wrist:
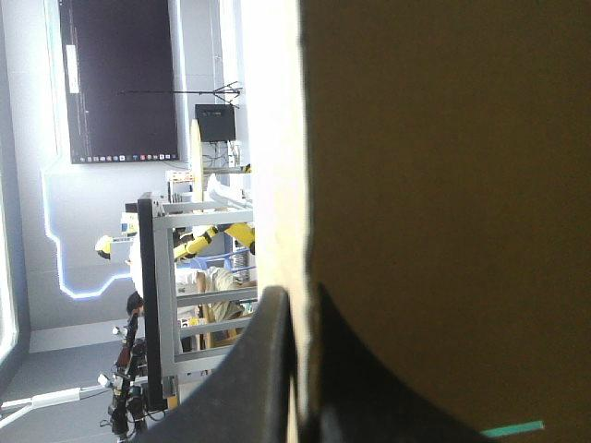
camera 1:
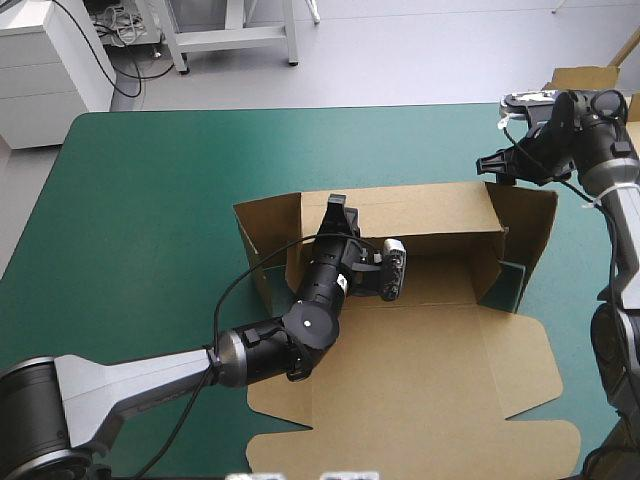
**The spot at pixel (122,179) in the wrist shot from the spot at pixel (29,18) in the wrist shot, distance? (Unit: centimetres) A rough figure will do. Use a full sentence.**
The distance from the spot at pixel (122,179) in the wrist shot to the spot at pixel (29,18) in the wrist shot is 82 cm.

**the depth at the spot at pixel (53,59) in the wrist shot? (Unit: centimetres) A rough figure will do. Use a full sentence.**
The image puts the spot at pixel (53,59) in the wrist shot at a depth of 212 cm.

